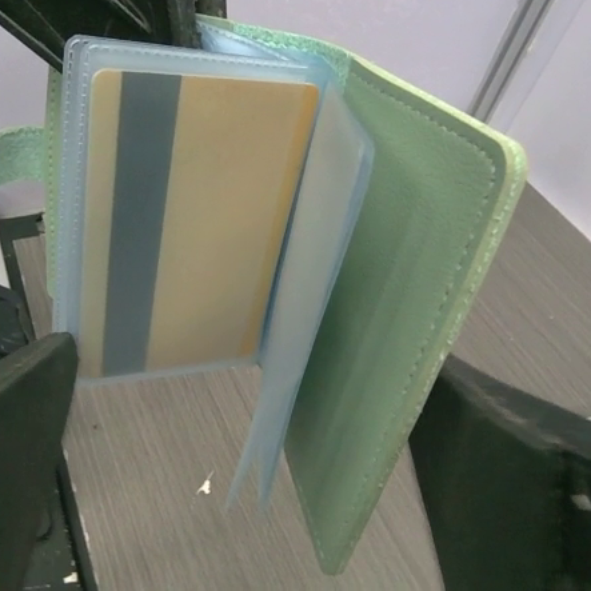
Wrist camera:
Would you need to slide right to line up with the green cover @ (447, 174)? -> Yes
